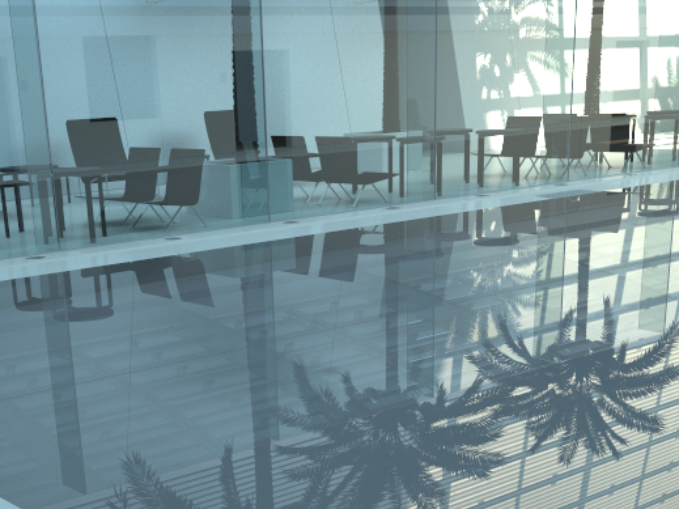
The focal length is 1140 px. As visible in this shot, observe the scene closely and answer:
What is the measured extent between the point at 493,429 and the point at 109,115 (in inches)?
312

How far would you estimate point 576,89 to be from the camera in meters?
17.7

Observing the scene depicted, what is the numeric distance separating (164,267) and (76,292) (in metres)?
1.37

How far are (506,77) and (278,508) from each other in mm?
12782

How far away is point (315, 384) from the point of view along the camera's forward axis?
6598 millimetres

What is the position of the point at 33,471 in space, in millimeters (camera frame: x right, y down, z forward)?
(-1416, 982, 5137)

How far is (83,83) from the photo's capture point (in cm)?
1229

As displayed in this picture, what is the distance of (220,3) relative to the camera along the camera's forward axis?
1337 cm

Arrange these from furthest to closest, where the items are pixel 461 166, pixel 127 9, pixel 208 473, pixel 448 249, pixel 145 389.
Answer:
1. pixel 461 166
2. pixel 127 9
3. pixel 448 249
4. pixel 145 389
5. pixel 208 473

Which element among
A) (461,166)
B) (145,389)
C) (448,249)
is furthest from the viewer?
(461,166)

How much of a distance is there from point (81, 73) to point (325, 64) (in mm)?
3321

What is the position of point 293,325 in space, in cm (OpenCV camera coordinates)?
(-33, 50, 828)

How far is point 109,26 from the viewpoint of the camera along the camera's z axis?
1245cm

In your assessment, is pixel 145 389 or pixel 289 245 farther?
pixel 289 245

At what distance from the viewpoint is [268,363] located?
714 centimetres

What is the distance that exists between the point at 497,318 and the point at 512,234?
443 cm

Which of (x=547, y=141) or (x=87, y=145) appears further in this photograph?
(x=547, y=141)

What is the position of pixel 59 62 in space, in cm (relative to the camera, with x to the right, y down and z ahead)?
(-284, -190, 1209)

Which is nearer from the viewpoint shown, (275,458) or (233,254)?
(275,458)

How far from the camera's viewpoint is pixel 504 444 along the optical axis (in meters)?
5.38

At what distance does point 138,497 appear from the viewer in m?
4.75

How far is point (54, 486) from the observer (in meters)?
4.93

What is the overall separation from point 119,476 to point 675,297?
5.22m
